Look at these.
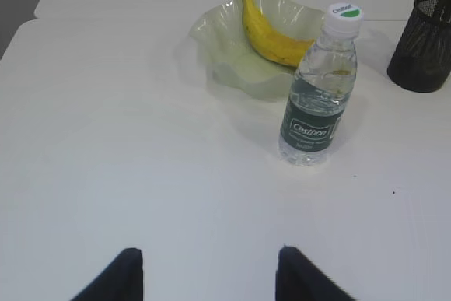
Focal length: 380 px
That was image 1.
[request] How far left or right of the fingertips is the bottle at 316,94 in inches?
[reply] 4.3 in right
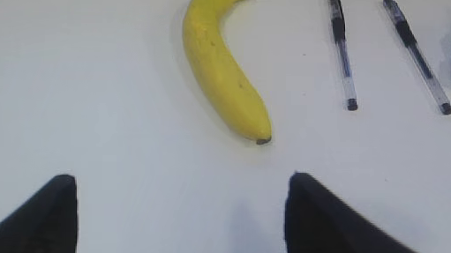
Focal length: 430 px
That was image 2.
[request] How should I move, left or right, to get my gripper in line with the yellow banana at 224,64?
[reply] right
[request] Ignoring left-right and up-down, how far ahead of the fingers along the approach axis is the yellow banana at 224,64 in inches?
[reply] 10.5 in
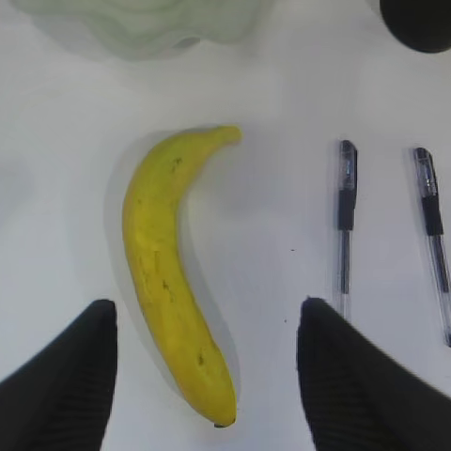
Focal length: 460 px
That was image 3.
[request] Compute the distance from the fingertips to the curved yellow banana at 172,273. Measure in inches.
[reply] 6.3 in
